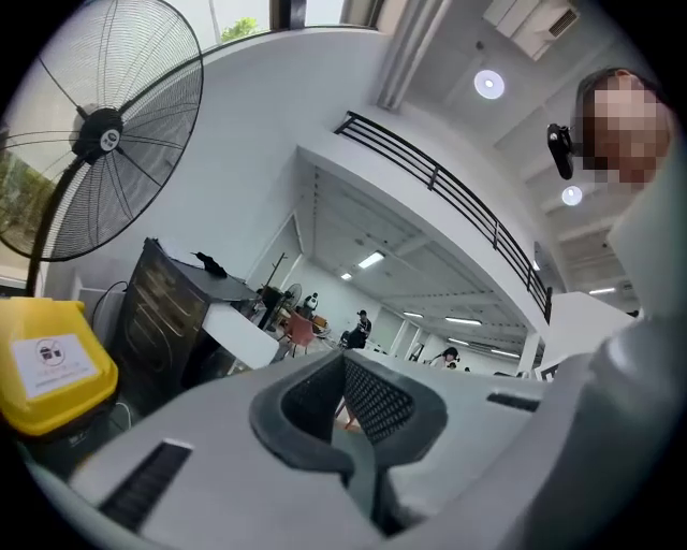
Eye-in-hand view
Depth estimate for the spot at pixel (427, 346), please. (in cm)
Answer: Roughly 643 centimeters.
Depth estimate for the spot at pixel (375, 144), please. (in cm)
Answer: Roughly 197 centimeters.
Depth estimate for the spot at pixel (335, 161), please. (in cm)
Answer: Roughly 160 centimeters.
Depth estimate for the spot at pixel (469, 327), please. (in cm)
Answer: Roughly 440 centimeters.
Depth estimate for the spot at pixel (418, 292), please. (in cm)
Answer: Roughly 427 centimeters.
